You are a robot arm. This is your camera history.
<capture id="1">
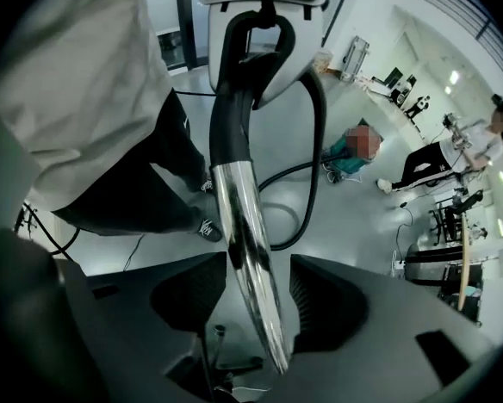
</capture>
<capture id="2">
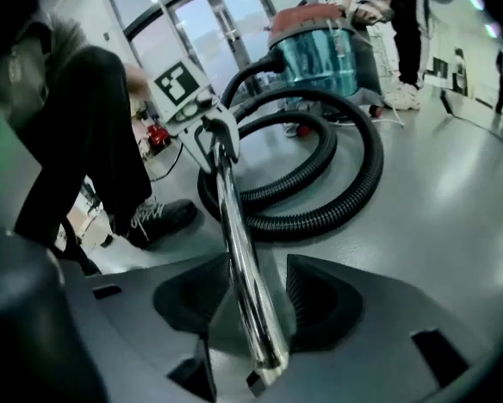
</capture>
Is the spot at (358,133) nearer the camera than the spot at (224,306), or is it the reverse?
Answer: the spot at (224,306)
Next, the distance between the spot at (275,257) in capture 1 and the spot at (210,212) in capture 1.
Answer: 53.7 centimetres
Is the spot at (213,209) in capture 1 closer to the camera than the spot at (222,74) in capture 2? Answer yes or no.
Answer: yes
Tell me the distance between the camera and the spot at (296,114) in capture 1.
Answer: 129.4 centimetres
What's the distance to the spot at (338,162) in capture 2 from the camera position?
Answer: 28.8 centimetres
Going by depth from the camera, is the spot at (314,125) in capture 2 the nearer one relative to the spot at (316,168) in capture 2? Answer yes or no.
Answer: no
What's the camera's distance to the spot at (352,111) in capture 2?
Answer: 23.3 centimetres
